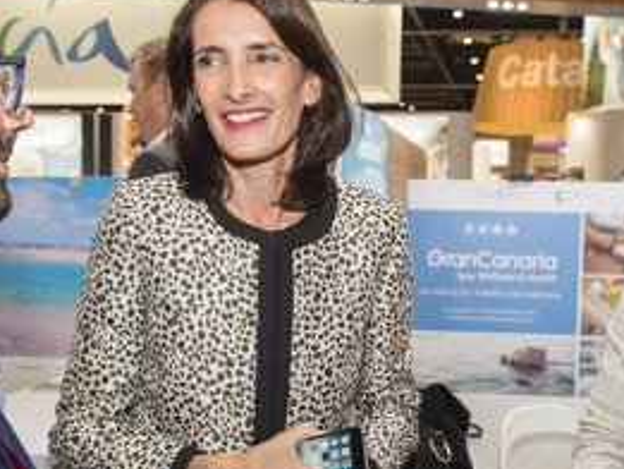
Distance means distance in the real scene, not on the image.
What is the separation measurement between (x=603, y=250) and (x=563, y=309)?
34 cm

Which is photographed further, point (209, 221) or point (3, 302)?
point (3, 302)

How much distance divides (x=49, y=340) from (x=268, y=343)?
3.68 m

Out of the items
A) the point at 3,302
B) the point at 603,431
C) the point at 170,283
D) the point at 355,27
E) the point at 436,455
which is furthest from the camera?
the point at 355,27

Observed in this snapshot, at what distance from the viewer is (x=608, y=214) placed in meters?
4.84

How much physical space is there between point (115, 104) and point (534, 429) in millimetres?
5272

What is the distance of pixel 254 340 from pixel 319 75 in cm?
51

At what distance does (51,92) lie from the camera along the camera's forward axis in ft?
28.4

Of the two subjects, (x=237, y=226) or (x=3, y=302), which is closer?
(x=237, y=226)

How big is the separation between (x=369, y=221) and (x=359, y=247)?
0.21 feet

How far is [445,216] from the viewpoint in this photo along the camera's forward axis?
4915 millimetres

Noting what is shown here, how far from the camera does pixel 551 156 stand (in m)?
15.2

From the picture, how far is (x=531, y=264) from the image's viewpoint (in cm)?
487

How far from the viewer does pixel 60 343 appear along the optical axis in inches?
200

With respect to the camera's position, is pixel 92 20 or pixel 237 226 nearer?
pixel 237 226

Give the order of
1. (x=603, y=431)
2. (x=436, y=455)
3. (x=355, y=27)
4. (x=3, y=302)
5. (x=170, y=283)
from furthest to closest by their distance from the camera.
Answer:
(x=355, y=27) → (x=3, y=302) → (x=436, y=455) → (x=603, y=431) → (x=170, y=283)

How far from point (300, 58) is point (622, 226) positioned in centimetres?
336

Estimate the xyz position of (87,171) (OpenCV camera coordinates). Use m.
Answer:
(-1.75, -0.48, 8.21)

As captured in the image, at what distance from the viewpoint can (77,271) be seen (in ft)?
16.7

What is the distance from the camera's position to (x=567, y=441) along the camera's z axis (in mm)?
4838

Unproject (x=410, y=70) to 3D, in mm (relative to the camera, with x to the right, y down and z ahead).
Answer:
(2257, -3691, 23691)

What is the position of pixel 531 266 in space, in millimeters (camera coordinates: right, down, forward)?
(1055, 157, 4865)

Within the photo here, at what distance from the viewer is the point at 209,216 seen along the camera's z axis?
1722mm
